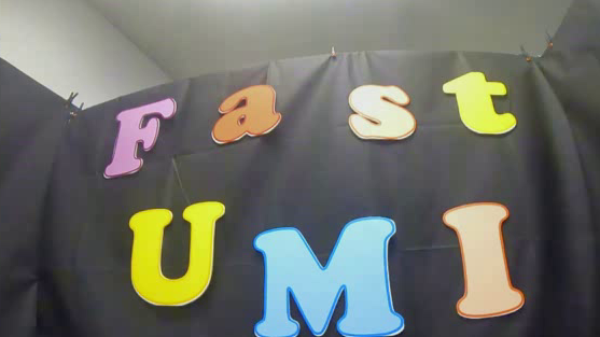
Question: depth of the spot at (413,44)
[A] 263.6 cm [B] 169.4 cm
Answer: A

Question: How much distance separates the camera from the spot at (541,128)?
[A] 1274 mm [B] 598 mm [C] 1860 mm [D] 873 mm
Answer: D

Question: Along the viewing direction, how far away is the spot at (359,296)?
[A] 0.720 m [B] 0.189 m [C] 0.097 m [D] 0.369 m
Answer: A

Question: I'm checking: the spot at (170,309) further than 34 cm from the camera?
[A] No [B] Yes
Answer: B

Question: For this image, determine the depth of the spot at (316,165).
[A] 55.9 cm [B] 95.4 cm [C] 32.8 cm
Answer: B

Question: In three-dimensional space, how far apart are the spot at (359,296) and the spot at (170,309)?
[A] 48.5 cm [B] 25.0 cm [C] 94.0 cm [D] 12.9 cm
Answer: A

